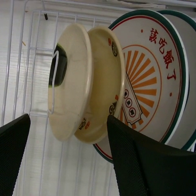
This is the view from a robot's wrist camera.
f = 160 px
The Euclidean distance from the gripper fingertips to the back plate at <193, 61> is 11.5 cm.
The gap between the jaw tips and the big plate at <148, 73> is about 9.6 cm.
